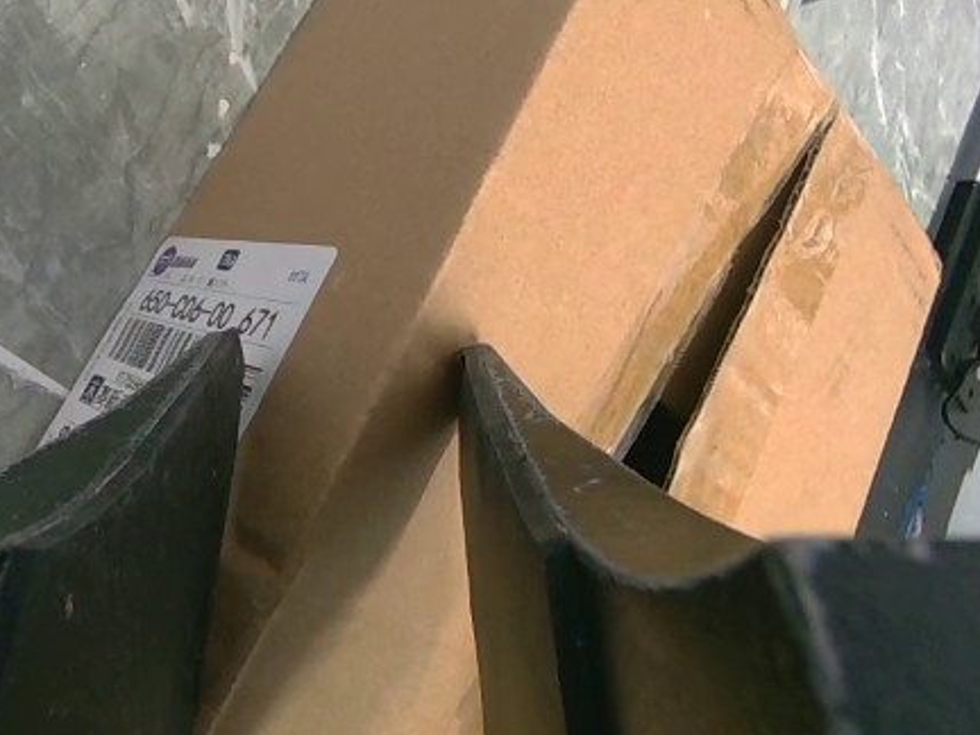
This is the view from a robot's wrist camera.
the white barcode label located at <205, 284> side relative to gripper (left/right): Left.
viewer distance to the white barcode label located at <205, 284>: 18.7 cm.
